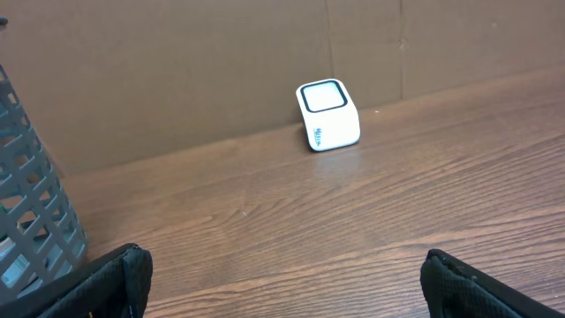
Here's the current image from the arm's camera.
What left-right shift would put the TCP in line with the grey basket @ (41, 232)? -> Left 23.5 cm.
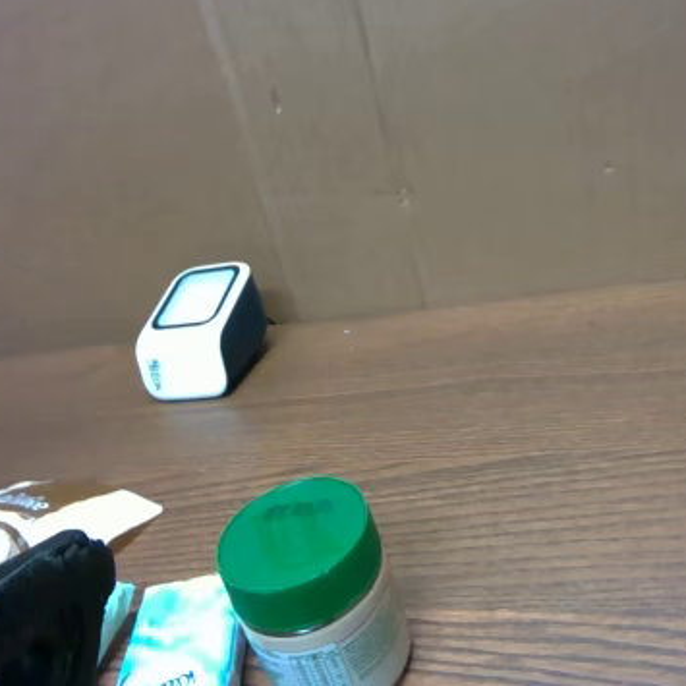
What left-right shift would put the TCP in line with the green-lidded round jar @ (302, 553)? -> Left 5.2 cm.
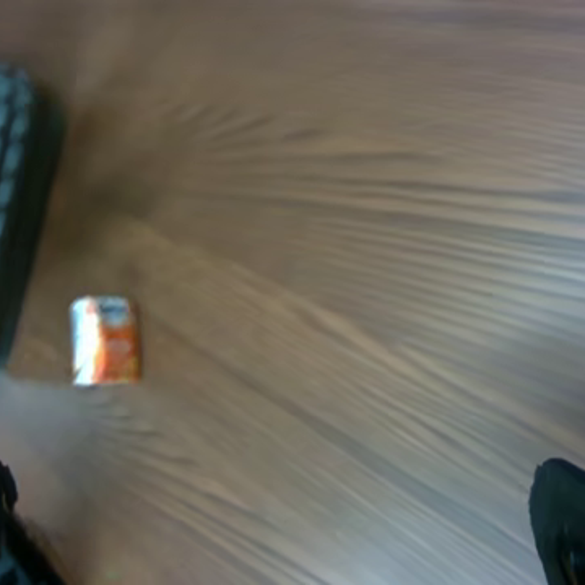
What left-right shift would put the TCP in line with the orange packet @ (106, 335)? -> Left 14.9 cm.
